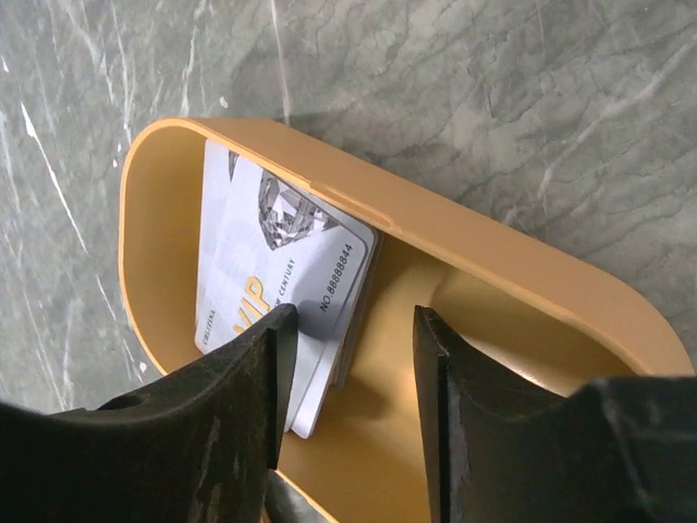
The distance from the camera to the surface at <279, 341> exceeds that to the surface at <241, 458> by 37 millimeters.
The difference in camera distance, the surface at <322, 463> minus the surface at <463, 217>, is 40 millimeters.
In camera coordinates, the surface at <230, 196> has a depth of 156 millimeters.
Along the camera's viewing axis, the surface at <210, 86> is 195 millimeters out.
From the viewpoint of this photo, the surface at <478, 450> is 69 millimeters away.
